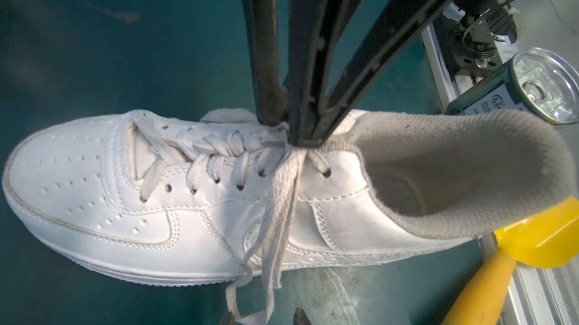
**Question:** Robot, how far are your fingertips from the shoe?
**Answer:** Close to 6.8 cm.

